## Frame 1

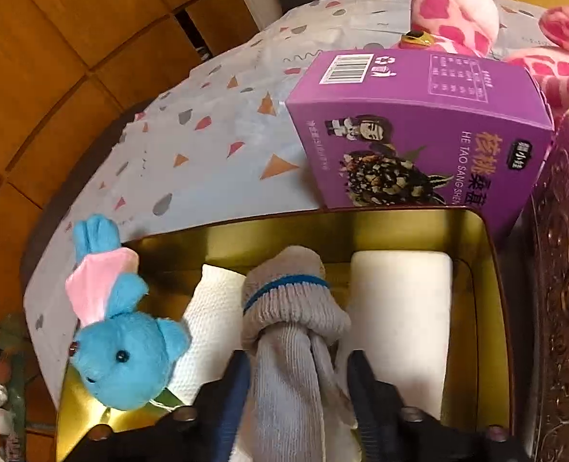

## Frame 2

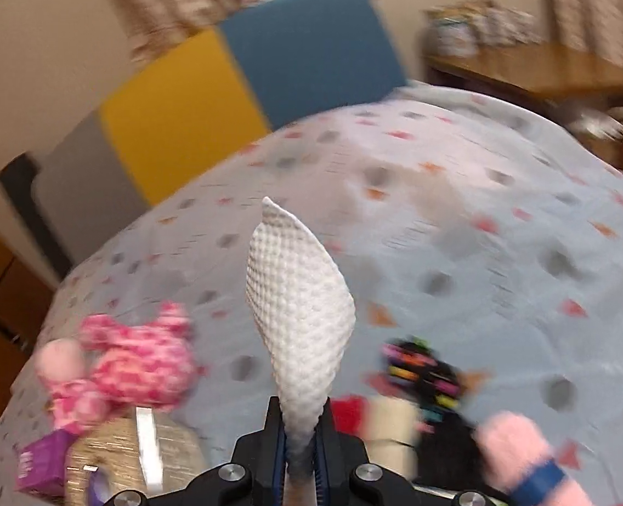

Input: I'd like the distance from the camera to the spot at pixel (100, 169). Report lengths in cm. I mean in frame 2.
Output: 81.1 cm
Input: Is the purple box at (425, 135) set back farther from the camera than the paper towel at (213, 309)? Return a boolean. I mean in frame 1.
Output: false
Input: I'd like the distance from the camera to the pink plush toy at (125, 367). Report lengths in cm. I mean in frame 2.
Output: 30.8 cm
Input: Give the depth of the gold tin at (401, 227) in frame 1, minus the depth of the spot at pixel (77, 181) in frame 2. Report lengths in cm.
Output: -67.7 cm
